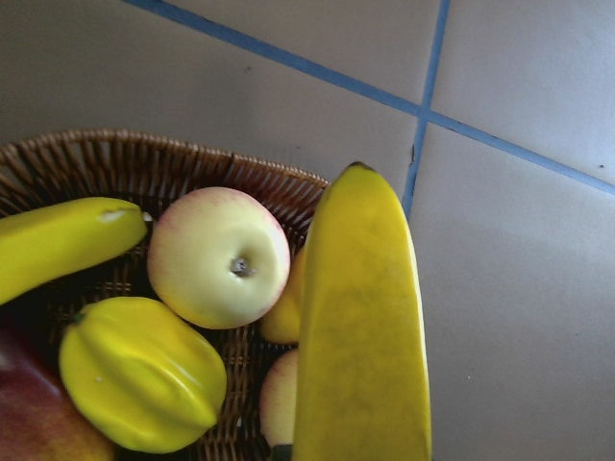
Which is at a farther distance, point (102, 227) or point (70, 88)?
point (70, 88)

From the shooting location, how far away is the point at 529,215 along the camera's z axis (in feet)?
1.49

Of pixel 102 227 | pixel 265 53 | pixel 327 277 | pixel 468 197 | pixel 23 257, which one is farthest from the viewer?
pixel 468 197

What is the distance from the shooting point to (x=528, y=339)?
1.522ft

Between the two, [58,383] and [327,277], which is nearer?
[327,277]

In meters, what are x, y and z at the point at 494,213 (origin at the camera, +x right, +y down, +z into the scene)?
(0.180, -0.015, 0.430)

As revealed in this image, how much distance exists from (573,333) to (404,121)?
32.6 cm

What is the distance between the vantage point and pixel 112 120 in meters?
0.28

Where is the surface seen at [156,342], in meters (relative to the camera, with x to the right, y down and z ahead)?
(-0.081, 0.061, 0.237)

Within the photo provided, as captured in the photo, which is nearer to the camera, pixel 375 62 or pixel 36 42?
pixel 36 42

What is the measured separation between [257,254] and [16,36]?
18.6cm

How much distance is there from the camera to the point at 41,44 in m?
0.26

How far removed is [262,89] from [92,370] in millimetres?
209

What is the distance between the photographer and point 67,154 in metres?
0.23

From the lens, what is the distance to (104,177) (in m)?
0.25

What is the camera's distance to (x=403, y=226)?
0.13 meters

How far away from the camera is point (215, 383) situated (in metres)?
0.26

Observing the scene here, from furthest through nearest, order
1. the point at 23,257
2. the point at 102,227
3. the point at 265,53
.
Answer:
the point at 265,53 → the point at 102,227 → the point at 23,257

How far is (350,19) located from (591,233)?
1.206 ft

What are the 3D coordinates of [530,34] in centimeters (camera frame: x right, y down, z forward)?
(21.8, -19.2, 43.5)

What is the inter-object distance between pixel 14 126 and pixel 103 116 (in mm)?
47

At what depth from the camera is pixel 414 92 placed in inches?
14.84

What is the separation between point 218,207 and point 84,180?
8.0 cm
